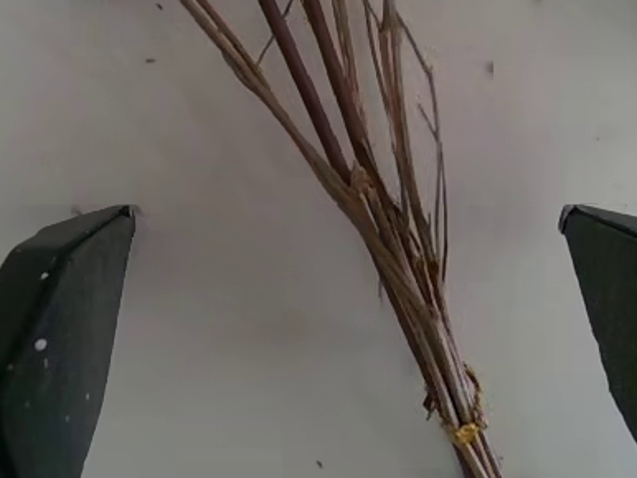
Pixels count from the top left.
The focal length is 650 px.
Prompt: i need the depth for the point at <104, 223>
Options: 19 centimetres | 42 centimetres | 9 centimetres
Response: 9 centimetres

Prompt: In this picture, how far from the camera is the point at <88, 170>?
Options: 10 centimetres | 18 centimetres | 30 centimetres | 51 centimetres
Response: 10 centimetres

Prompt: How far back from the lens is the point at <382, 297>?
Options: 38 centimetres | 12 centimetres | 17 centimetres | 26 centimetres
Response: 12 centimetres

Prompt: What's the distance to the point at <624, 154> from the camera position?
Options: 12 centimetres | 7 centimetres
Response: 12 centimetres

Prompt: Any idea how far the point at <104, 223> is from the point at <578, 18>?
Options: 6 centimetres | 9 centimetres
Response: 9 centimetres

Prompt: In three-dimensional space, how far apart are the point at <278, 246> and the point at <88, 170>?
Options: 2 centimetres | 6 centimetres | 3 centimetres | 1 centimetre
Response: 3 centimetres

